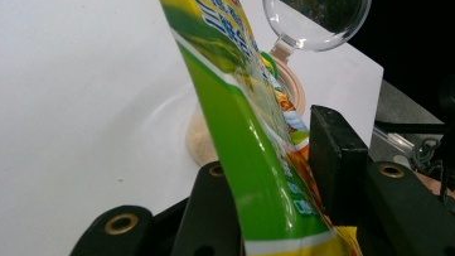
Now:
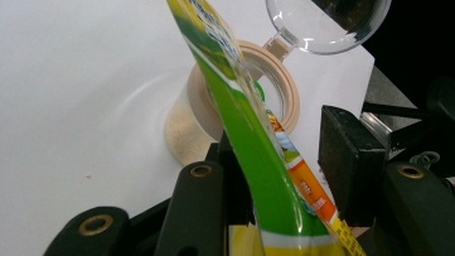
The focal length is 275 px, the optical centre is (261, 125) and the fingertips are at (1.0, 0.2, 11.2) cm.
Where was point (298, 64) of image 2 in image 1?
[307, 75]
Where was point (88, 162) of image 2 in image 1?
[120, 168]
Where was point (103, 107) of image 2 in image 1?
[132, 121]
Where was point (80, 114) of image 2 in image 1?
[112, 127]
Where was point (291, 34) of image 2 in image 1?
[291, 38]
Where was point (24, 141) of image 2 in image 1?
[67, 152]
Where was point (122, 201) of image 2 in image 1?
[149, 201]
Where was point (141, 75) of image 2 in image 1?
[164, 93]
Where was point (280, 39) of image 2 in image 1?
[282, 44]
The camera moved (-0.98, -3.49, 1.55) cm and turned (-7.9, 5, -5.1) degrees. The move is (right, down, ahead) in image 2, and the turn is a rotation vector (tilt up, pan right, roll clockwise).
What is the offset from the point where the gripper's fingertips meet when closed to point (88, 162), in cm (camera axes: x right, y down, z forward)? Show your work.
Match in image 1: (120, 168)
Lens distortion: small
Without the rotation = (120, 168) rotated by (7.9, -5, 5.1) degrees = (88, 117)
Shift in y = 117 - 162 = -45 px
Pixels from centre = 117 - 125 = -8 px
Depth = (focal length × move down - pixels from centre × move ahead) / shift = (275 × (-3.49) - (-8) × 1.55) / (-45) = (-959.75 - (-12.4)) / (-45) = -947.35 / (-45) = 21.1 cm
Right of the camera = (x - centre x) × depth / focal length = (88 - 261) × 21.1 / 275 = -13.3 cm
Down from the camera = (y - centre y) × depth / focal length = (162 - 125) × 21.1 / 275 = 2.8 cm
Offset = (right, down, depth) - fingertips = (-13.3, 2.8, 21.1) - (1.0, 0.2, 11.2) = (-14.3, 2.6, 9.9) cm
If I closed now, would that point be between the fingertips? no
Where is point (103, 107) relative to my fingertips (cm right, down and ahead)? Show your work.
Match in image 1: (132, 121)
Lens distortion: small
Without the rotation = (132, 121) rotated by (7.9, -5, 5.1) degrees = (102, 68)
Shift in y = 68 - 107 = -39 px
Pixels from centre = 68 - 125 = -57 px
Depth = (focal length × move down - pixels from centre × move ahead) / shift = (275 × (-3.49) - (-57) × 1.55) / (-39) = (-959.75 - (-88.35)) / (-39) = -871.4 / (-39) = 22.3 cm
Right of the camera = (x - centre x) × depth / focal length = (103 - 261) × 22.3 / 275 = -12.8 cm
Down from the camera = (y - centre y) × depth / focal length = (107 - 125) × 22.3 / 275 = -1.5 cm
Offset = (right, down, depth) - fingertips = (-12.8, -1.5, 22.3) - (1.0, 0.2, 11.2) = (-13.8, -1.7, 11.1) cm
If I closed now, would that point be between the fingertips? no
